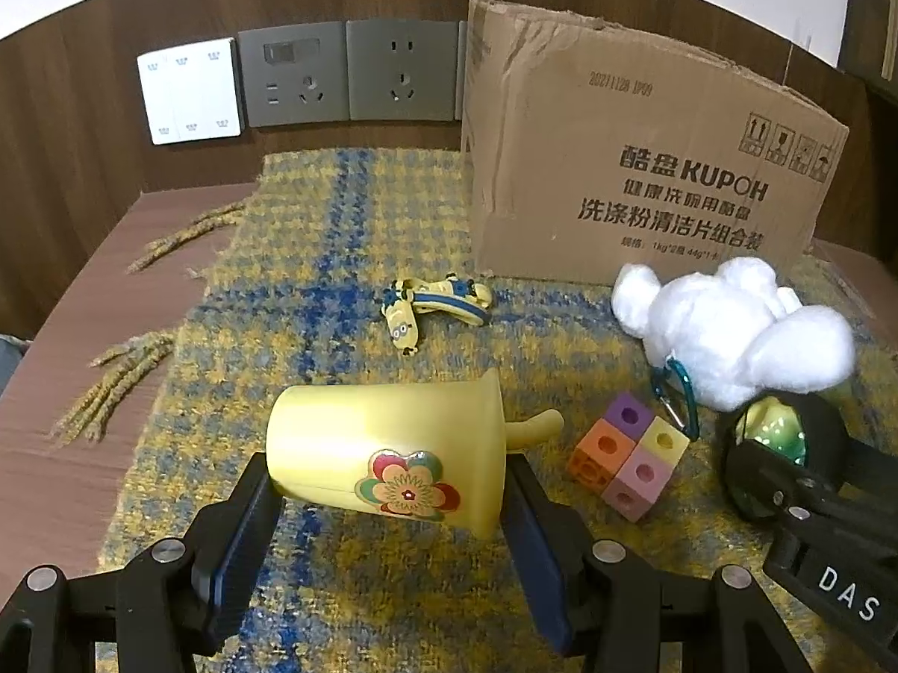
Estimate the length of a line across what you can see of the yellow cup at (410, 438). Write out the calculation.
Actual span ≈ 3.1 cm
Endpoints: (394, 517), (423, 382)
Span in pixels = √((423 - 394)² + (517 - 382)²) = 138 px
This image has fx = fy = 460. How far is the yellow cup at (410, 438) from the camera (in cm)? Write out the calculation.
Depth = focal length × actual span / span in pixels = 460 × 3.1 / 138 = 10.3 cm
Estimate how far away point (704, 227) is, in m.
0.216
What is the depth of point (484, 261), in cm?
25.5
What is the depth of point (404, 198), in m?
0.334
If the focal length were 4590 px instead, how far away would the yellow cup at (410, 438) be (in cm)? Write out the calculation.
Depth = focal length × actual span / span in pixels = 4590 × 3.1 / 138 = 103.1 cm
